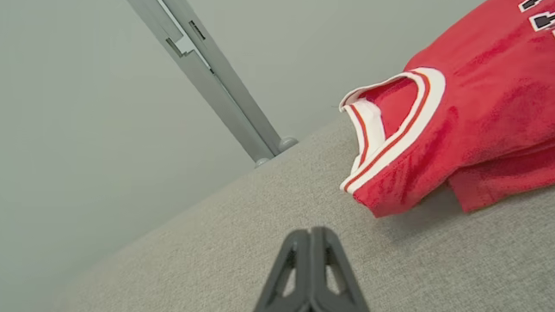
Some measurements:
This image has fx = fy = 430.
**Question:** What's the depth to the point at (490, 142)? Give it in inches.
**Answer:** approx. 8.6 inches

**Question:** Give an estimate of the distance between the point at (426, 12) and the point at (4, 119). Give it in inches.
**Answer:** approx. 28.8 inches

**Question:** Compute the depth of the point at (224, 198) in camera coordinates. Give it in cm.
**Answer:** approx. 45.6 centimeters

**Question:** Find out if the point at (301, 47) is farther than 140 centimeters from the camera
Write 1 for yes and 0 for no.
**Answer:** 0

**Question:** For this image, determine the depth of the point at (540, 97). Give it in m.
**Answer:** approx. 0.220 meters

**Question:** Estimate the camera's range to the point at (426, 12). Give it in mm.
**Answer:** approx. 727 millimeters

